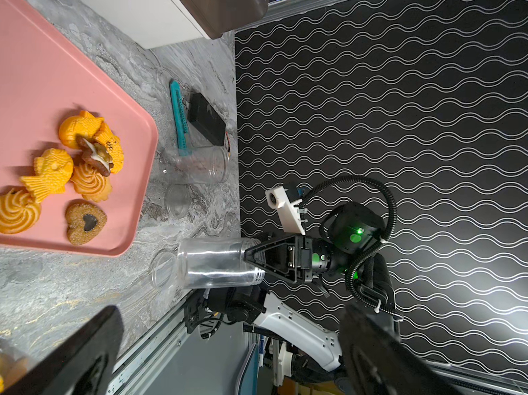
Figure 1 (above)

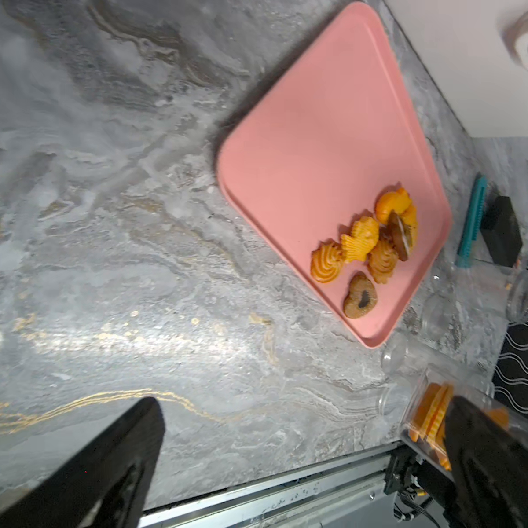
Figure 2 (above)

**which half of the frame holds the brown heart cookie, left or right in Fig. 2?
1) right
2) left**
1

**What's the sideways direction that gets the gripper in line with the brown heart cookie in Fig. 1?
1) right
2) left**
2

